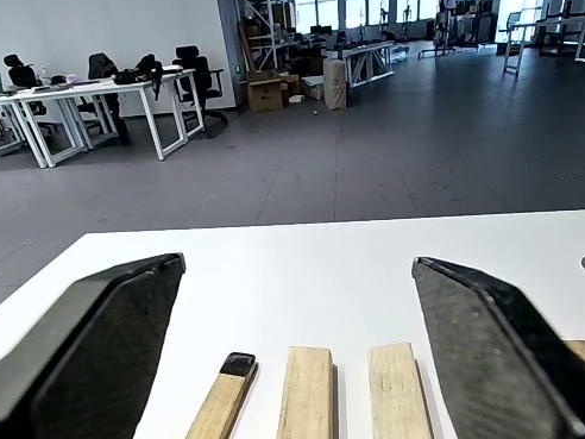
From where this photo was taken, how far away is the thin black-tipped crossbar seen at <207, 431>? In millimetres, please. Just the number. 250
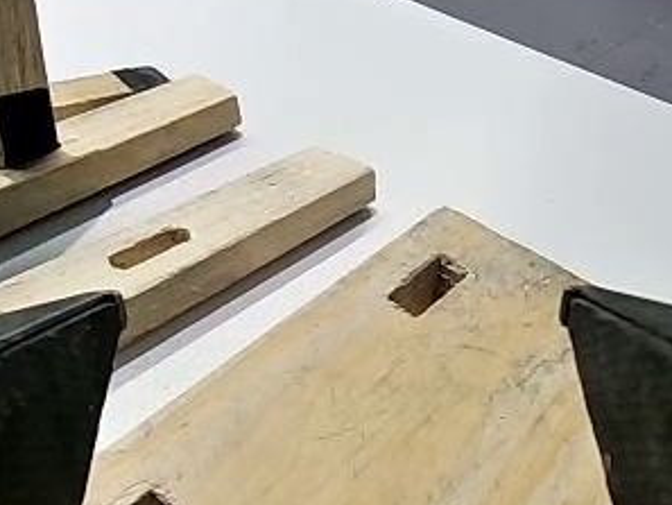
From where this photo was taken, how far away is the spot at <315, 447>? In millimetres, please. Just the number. 185
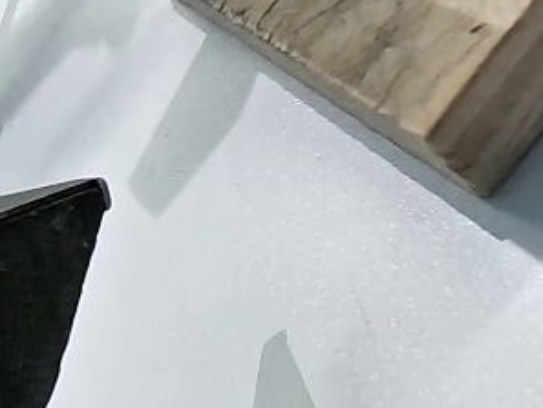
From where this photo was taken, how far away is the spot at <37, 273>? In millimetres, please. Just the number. 84
